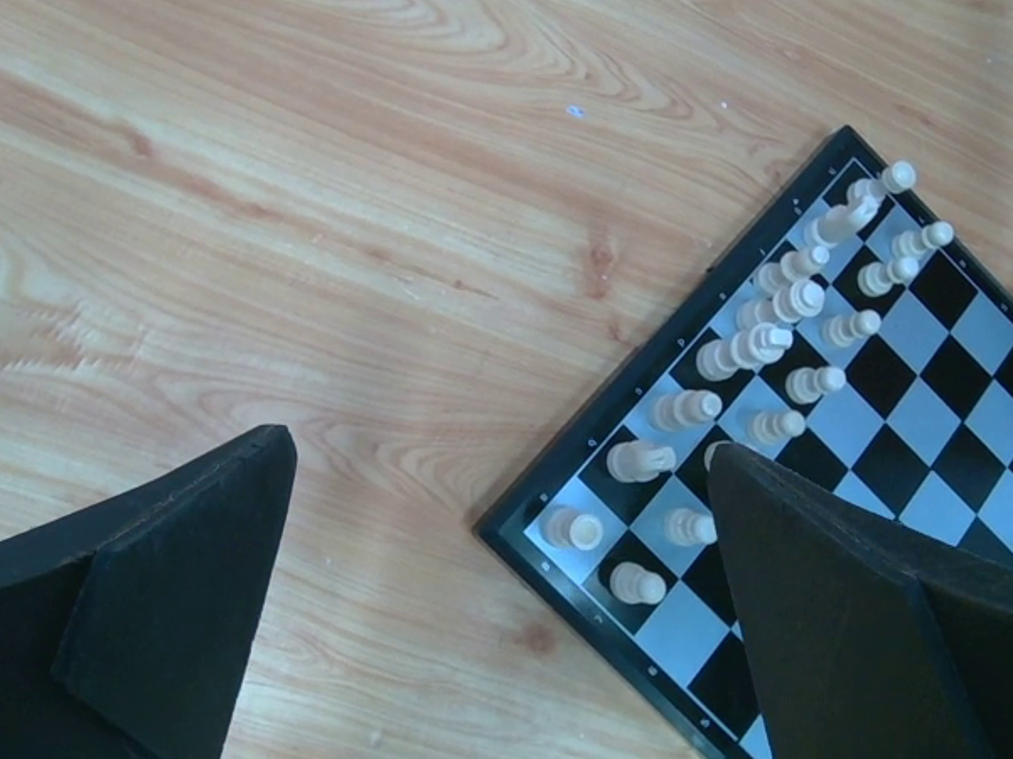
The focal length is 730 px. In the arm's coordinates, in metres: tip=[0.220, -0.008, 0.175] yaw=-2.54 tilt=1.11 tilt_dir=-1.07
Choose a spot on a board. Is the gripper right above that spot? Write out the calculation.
Board: pixel (968, 425)
Going straight down, the gripper lands at: (417, 488)
Error right in the image ~ 0.267 m
Error up in the image ~ 0.037 m
Image right, in the arm's axes = (cos(yaw), sin(yaw)) = (cos(-2.54), sin(-2.54)) = (-0.824, -0.566)
Image up, in the arm's axes = (-sin(yaw), cos(yaw)) = (0.566, -0.824)
Move = error right * image right + error up * image up = 0.267 * (-0.824, -0.566) + 0.037 * (0.566, -0.824) = (-0.199, -0.182) m
Target = tip + move = (0.220, -0.008) + (-0.199, -0.182) = (0.021, -0.190) m
Distance to move = sqrt((-0.199)**2 + (-0.182)**2) = 0.270 m
Lined up (within 0.02 m)? 0.270 >= 0.02, so no
